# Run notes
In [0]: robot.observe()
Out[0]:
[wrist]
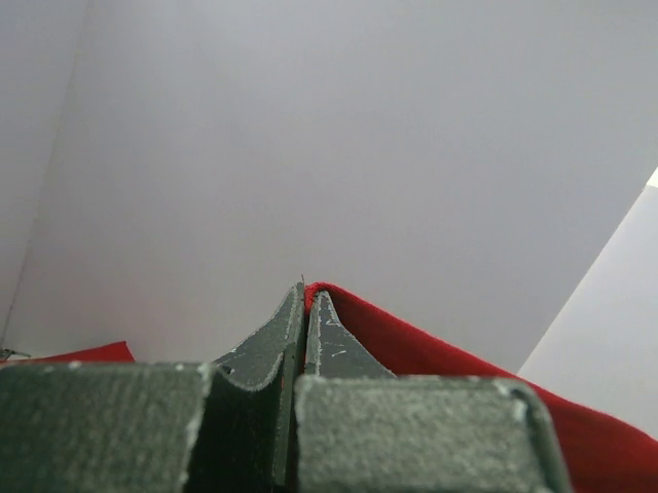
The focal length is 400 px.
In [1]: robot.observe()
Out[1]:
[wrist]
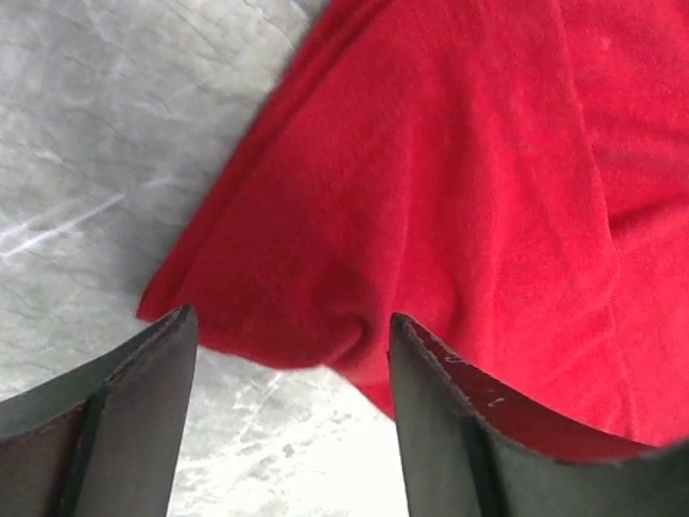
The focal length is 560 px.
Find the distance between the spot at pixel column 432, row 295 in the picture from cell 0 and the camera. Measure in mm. approximately 959 mm
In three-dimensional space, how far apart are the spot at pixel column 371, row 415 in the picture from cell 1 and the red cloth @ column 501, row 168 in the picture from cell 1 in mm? approximately 121 mm
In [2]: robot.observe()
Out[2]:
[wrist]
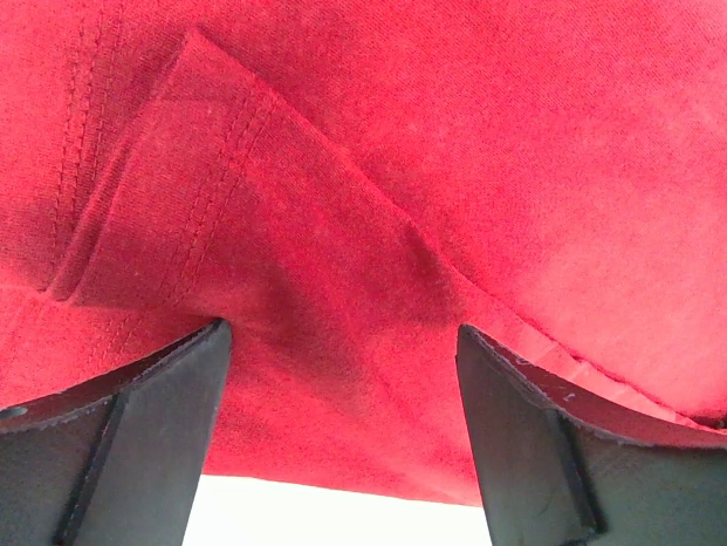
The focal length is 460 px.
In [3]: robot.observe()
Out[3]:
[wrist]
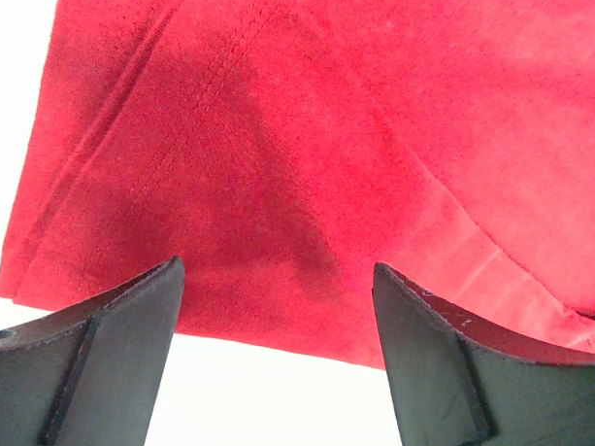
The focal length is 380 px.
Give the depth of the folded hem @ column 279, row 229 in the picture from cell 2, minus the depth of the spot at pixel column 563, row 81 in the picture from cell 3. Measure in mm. -53 mm
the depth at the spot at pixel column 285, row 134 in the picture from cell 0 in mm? approximately 767 mm
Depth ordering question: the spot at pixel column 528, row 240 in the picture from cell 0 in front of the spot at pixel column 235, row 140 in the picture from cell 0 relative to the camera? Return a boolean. false
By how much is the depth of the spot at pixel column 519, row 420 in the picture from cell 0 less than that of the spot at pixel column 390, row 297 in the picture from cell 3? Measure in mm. 93 mm
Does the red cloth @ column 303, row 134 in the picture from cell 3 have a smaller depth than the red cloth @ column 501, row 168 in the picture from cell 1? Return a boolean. true
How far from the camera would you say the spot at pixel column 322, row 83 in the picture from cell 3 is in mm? approximately 148 mm
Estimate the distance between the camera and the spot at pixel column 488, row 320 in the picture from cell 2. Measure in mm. approximately 191 mm
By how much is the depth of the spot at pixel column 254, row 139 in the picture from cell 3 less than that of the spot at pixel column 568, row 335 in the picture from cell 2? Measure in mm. 66 mm
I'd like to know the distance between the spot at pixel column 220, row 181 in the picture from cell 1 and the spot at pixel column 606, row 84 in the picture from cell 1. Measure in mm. approximately 143 mm
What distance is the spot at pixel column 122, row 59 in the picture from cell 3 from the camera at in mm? approximately 123 mm
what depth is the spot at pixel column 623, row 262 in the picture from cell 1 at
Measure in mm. approximately 265 mm
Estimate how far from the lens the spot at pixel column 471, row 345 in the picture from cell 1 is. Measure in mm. approximately 220 mm
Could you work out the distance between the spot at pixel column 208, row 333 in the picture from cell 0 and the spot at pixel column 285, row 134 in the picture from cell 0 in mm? approximately 463 mm
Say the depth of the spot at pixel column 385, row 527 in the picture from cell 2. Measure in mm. approximately 250 mm
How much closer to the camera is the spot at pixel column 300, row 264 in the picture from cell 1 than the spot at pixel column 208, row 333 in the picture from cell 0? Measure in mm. 713 mm
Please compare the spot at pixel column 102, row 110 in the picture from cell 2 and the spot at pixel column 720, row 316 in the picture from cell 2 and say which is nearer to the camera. the spot at pixel column 102, row 110 in the picture from cell 2
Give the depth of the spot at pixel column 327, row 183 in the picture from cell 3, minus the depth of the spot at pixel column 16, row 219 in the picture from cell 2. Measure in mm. 53 mm
